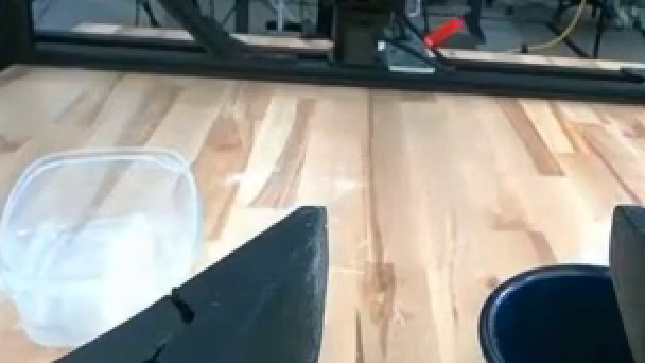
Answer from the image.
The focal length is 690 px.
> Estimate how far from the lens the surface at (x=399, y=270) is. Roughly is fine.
~427 millimetres
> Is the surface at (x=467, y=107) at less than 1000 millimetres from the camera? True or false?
true
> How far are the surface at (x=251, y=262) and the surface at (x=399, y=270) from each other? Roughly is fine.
~349 millimetres
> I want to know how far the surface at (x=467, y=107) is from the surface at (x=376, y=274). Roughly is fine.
~326 millimetres
